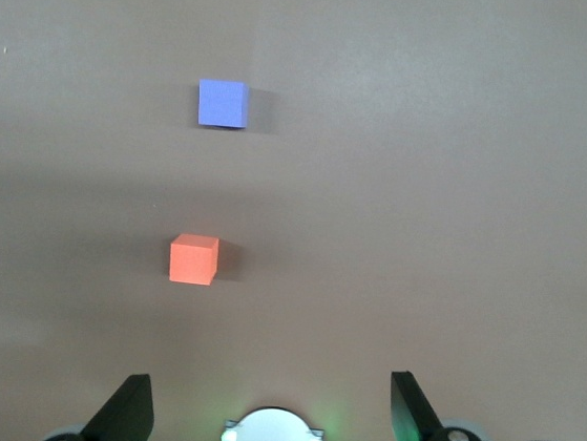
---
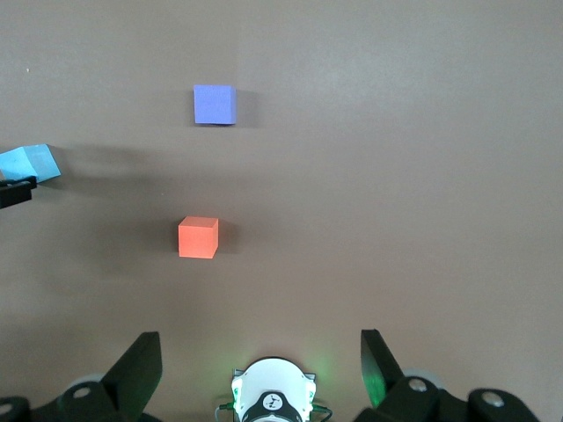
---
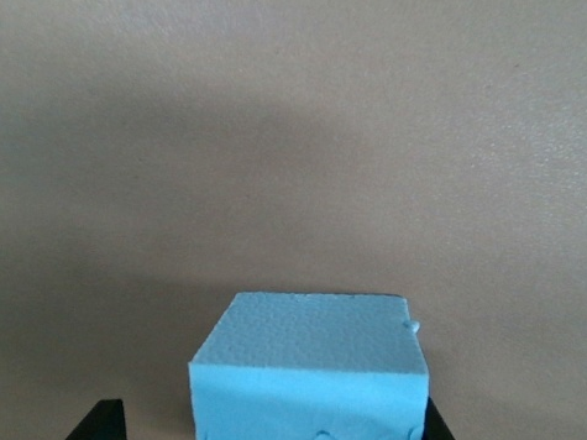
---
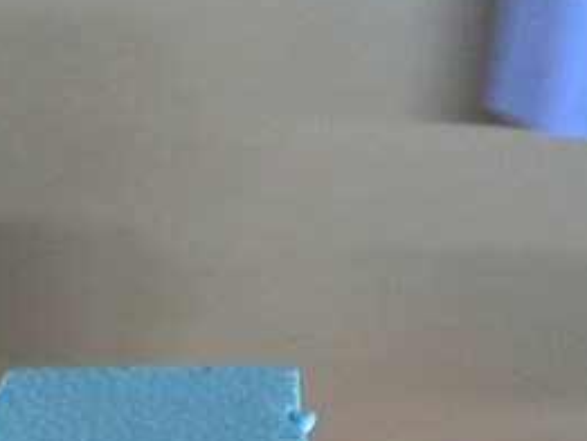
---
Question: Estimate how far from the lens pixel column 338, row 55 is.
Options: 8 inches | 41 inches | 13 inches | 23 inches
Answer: 13 inches

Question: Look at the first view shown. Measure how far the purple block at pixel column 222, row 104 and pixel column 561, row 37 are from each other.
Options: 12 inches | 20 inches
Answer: 20 inches

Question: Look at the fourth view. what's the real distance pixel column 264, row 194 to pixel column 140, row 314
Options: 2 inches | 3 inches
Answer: 3 inches

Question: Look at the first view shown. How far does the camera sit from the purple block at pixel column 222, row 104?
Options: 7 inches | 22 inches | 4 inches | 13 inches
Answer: 22 inches

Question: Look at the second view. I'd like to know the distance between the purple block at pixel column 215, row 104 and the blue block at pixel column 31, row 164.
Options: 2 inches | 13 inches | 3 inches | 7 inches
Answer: 13 inches

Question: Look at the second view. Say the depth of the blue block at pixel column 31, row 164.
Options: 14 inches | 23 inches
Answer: 23 inches

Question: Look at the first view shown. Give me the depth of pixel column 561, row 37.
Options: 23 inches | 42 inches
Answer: 23 inches

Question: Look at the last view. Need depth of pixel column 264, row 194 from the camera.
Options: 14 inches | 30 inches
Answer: 14 inches

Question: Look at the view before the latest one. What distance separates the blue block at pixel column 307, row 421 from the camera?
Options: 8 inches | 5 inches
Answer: 5 inches

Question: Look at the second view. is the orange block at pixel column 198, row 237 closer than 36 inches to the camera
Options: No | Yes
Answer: Yes

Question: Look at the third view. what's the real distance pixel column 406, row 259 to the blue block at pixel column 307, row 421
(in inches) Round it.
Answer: 3 inches

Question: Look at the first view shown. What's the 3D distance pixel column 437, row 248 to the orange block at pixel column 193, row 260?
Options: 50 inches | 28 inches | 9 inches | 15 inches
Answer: 15 inches

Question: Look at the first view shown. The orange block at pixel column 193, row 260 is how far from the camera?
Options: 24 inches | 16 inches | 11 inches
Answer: 24 inches

